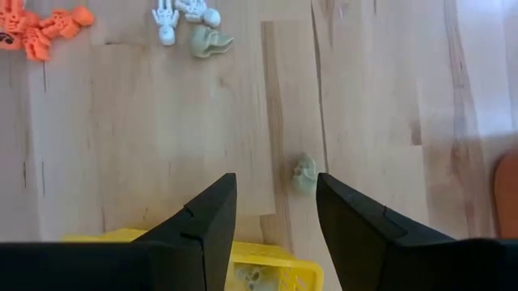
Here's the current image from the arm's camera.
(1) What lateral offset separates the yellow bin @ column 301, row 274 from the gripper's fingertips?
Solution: Approximately 1.8 centimetres right.
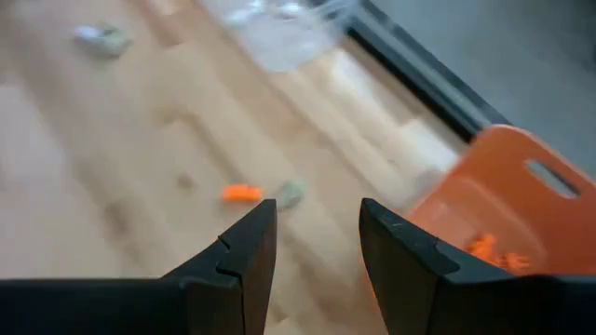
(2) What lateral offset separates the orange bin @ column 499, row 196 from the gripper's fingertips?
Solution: Approximately 19.9 centimetres right.
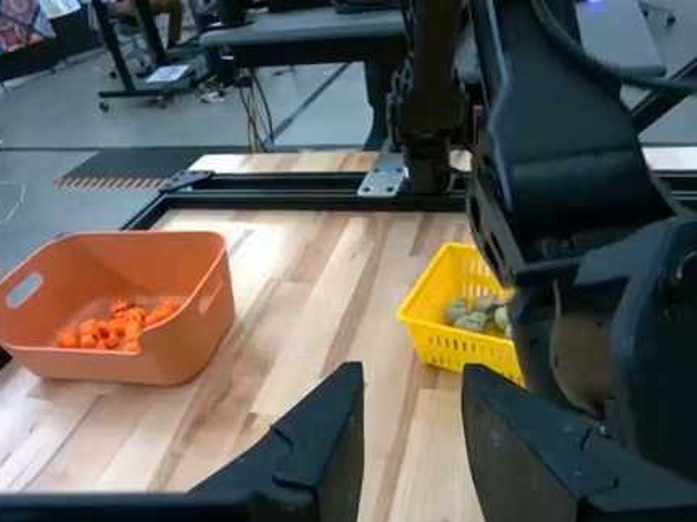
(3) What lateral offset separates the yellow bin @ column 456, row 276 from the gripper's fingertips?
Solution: Approximately 7.0 centimetres right.
